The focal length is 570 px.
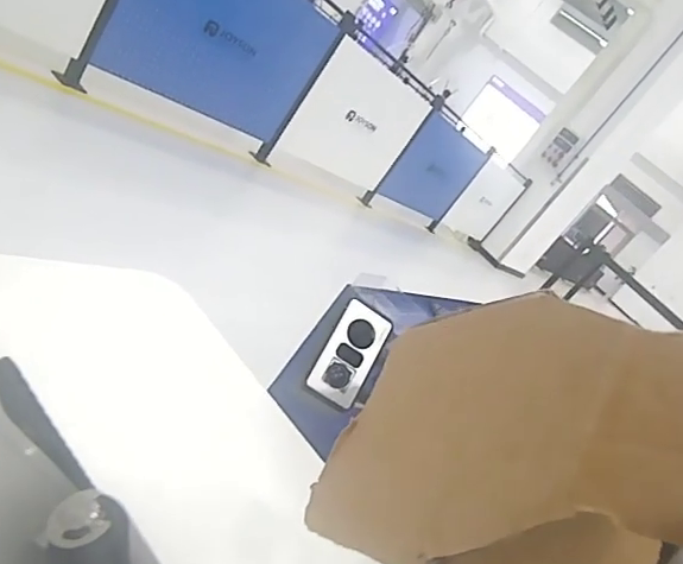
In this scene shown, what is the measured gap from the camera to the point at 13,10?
3025mm

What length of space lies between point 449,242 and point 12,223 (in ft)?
16.45

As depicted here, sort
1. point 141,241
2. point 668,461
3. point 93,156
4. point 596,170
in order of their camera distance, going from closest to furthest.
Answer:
point 668,461 → point 141,241 → point 93,156 → point 596,170

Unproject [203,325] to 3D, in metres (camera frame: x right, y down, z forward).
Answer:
(-0.190, 0.062, 0.811)

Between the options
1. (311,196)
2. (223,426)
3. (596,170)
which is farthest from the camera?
(596,170)

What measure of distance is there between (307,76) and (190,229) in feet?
6.12

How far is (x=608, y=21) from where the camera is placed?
6.21 metres

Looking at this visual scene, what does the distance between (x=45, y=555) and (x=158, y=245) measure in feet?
8.43

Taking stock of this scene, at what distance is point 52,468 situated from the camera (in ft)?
0.28

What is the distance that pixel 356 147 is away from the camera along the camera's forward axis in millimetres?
4917

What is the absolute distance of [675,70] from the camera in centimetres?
559.9

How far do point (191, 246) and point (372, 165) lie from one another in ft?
9.07

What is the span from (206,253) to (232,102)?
1642 millimetres

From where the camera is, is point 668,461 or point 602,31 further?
point 602,31

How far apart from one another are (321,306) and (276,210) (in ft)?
3.36

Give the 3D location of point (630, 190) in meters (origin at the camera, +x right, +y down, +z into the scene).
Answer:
(3.812, -1.234, 7.362)

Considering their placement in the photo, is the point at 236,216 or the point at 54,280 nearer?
the point at 54,280

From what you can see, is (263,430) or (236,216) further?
(236,216)

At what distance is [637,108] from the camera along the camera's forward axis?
577.8 cm

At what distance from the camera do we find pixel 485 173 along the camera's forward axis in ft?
19.96

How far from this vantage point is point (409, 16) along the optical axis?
677.6 centimetres

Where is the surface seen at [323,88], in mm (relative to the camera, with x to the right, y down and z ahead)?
(-118, -1383, 4360)

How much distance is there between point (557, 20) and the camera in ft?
21.73
